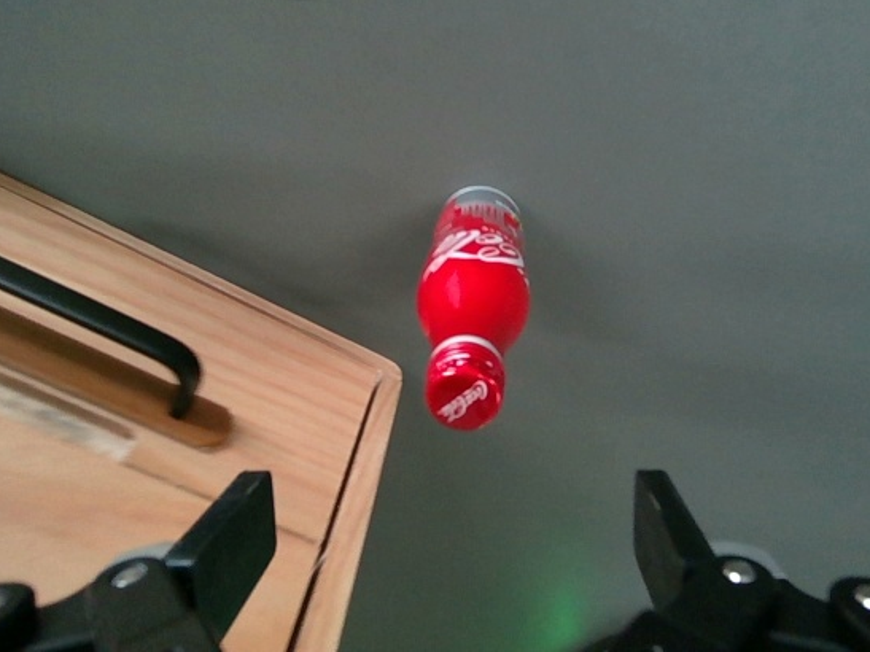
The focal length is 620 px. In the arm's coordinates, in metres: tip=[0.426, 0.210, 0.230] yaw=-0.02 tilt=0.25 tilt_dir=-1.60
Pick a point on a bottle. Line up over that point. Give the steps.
Bottle: pixel (473, 287)
Going straight down, the gripper lands at: (459, 349)
Gap right in the image: about 0.004 m
Gap up in the image: about 0.005 m
Image right, in the arm's axes = (cos(yaw), sin(yaw)) = (cos(-0.02), sin(-0.02)) = (1.000, -0.020)
Image up, in the arm's axes = (-sin(yaw), cos(yaw)) = (0.020, 1.000)
Move = gap right * image right + gap up * image up = 0.004 * (1.000, -0.020) + 0.005 * (0.020, 1.000) = (0.004, 0.005) m
Goal = tip + move = (0.426, 0.210) + (0.004, 0.005) = (0.430, 0.215) m
Length of the move = sqrt(0.004^2 + 0.005^2) = 0.006 m
Already lined up (within 0.02 m)? 0.006 < 0.02, so yes
